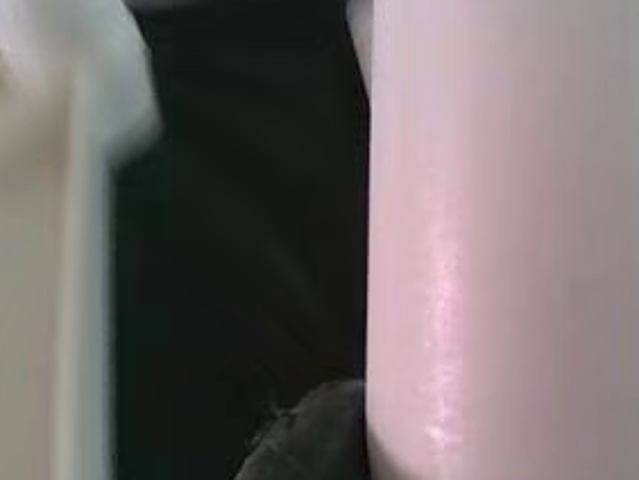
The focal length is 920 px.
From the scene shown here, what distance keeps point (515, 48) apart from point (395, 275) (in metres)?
0.02

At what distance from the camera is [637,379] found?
6.3 centimetres

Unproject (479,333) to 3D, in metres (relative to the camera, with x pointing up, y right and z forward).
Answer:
(-0.007, 0.012, 0.066)

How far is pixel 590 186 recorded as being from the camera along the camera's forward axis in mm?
64

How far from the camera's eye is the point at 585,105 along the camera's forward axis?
65mm

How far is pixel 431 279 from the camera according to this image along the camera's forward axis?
0.228 feet

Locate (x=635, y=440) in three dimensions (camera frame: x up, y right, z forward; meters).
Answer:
(-0.014, 0.023, 0.062)

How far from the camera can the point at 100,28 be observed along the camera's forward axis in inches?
15.59

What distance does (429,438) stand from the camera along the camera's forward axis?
0.07m

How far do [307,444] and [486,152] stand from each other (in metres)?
0.03

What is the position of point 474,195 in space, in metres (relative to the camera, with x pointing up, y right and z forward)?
(0.003, 0.012, 0.068)

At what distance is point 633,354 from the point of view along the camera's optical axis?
63mm

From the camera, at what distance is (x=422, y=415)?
6.9 centimetres

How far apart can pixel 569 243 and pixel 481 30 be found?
0.056 ft

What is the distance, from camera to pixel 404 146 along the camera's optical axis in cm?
7.3
